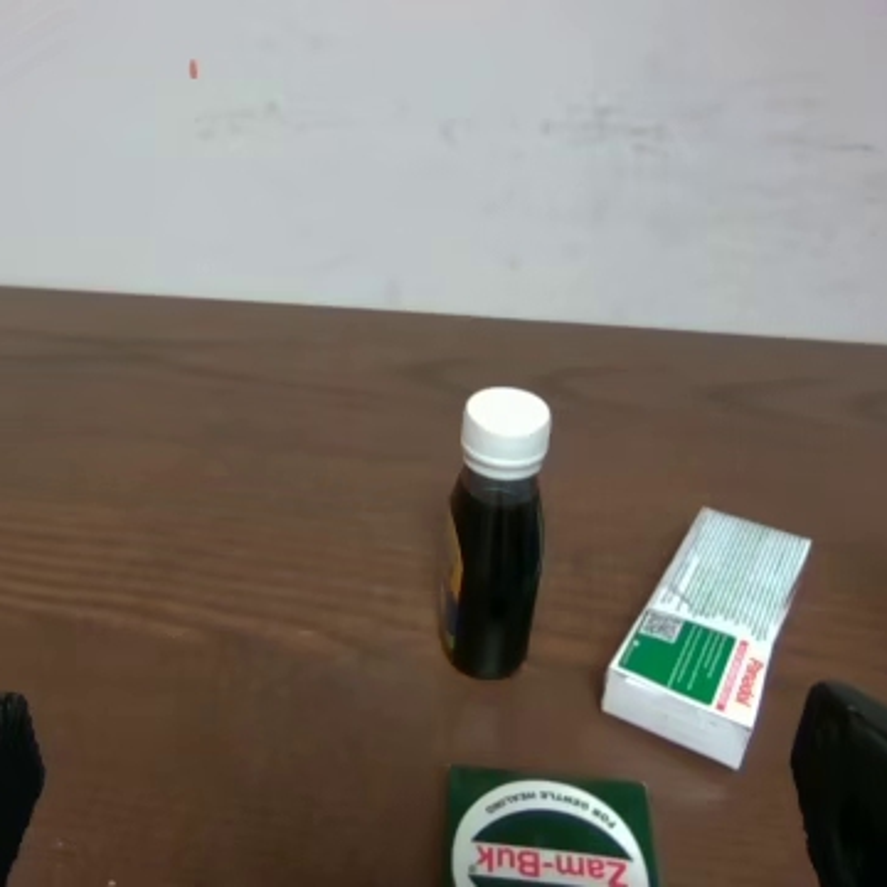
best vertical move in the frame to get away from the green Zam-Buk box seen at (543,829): up
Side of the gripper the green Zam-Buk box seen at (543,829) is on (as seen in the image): right
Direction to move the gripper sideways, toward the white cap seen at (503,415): right.
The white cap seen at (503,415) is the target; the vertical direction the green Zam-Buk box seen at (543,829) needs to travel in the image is up.
